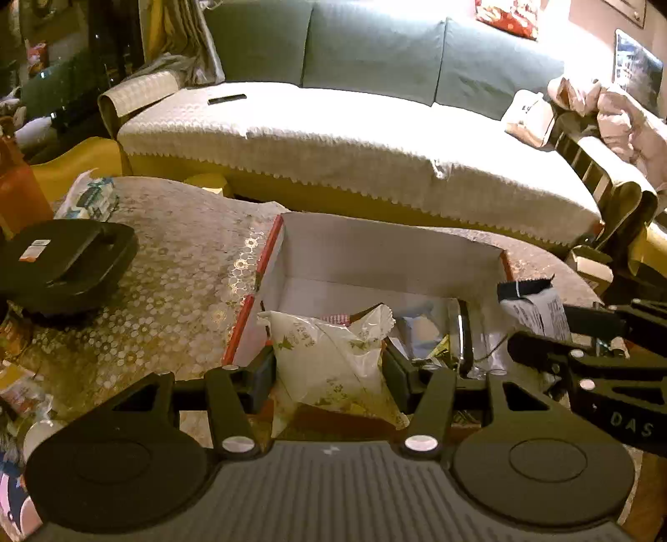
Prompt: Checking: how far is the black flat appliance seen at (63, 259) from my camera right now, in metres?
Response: 0.291

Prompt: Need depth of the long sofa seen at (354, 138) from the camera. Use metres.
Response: 0.904

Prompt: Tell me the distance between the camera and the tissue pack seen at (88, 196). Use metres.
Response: 0.440

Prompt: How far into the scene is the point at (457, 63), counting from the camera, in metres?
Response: 1.080

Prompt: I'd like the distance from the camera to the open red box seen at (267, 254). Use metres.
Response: 0.318

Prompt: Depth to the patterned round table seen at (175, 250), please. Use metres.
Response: 0.460

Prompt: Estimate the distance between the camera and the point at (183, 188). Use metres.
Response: 0.577

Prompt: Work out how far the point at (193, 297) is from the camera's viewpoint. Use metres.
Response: 0.404

